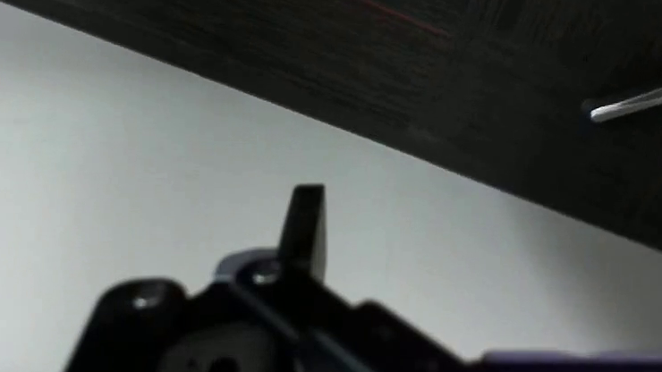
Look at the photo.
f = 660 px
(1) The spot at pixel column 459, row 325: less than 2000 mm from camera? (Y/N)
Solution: Y
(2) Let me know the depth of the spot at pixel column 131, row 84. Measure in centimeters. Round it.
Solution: 100 cm
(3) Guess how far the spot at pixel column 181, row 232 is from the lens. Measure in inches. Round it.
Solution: 29 in
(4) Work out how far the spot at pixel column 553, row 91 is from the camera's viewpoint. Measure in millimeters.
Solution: 1191 mm
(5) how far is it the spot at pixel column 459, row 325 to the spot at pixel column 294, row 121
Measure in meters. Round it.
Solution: 0.48 m
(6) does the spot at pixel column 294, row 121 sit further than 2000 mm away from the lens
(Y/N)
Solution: N
